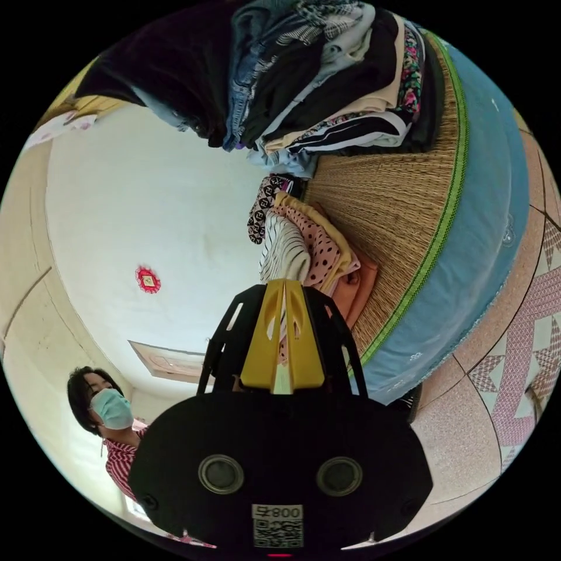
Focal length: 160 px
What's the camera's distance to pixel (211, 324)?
134 cm
